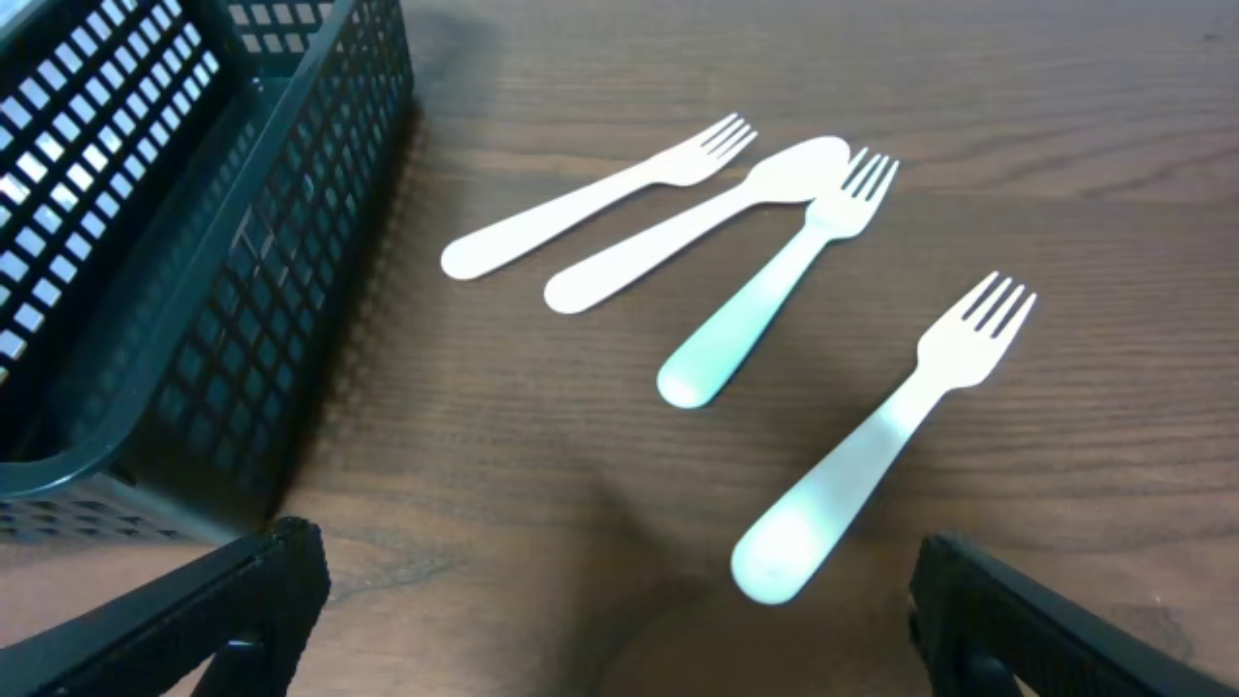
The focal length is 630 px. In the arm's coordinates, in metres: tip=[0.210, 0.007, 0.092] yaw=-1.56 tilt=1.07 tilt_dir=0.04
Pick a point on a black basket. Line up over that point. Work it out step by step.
Black basket: pixel (204, 115)
Where the gripper would land: (635, 683)
Gap right in the picture ≈ -0.219 m
Gap up in the picture ≈ 0.258 m
Picture right, in the arm's axes = (cos(yaw), sin(yaw)) = (cos(-1.56), sin(-1.56)) = (0.011, -1.000)
Picture up, in the arm's axes = (-sin(yaw), cos(yaw)) = (1.000, 0.011)
Move = gap right × picture right + gap up × picture up = -0.219 × (0.011, -1.000) + 0.258 × (1.000, 0.011) = (0.256, 0.222) m
Target = tip + move = (0.210, 0.007) + (0.256, 0.222) = (0.466, 0.229) m
Distance to move = √(0.256² + 0.222²) = 0.339 m
Lined up before moving (within 0.02 m)? 0.339 ≥ 0.02, so no
